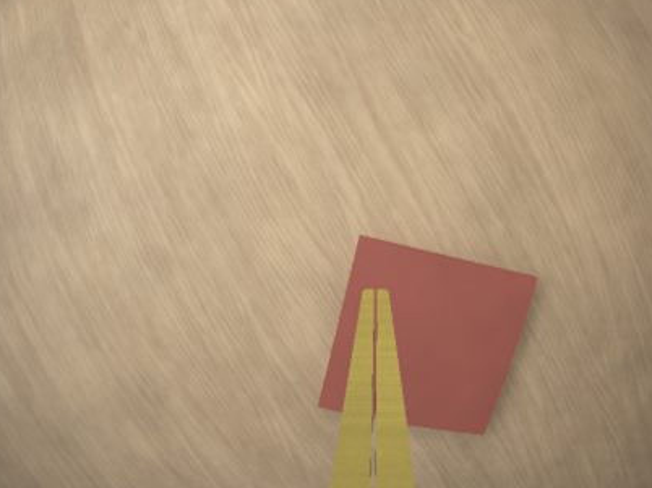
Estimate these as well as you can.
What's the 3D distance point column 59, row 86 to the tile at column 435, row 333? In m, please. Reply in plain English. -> The estimated distance from the tile at column 435, row 333 to point column 59, row 86 is 0.289 metres.
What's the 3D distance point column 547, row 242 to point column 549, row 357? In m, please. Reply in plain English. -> The estimated distance from point column 549, row 357 to point column 547, row 242 is 0.072 metres.
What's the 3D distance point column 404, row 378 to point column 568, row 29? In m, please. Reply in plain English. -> The estimated distance from point column 568, row 29 to point column 404, row 378 is 0.231 metres.
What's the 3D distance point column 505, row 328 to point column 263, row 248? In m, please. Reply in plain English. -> The estimated distance from point column 263, row 248 to point column 505, row 328 is 0.142 metres.
